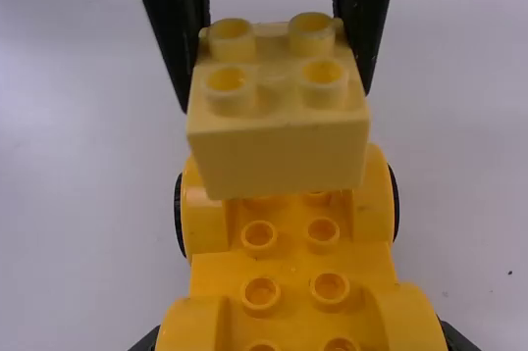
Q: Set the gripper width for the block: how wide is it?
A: 3.2cm.
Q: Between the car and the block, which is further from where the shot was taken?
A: The car.
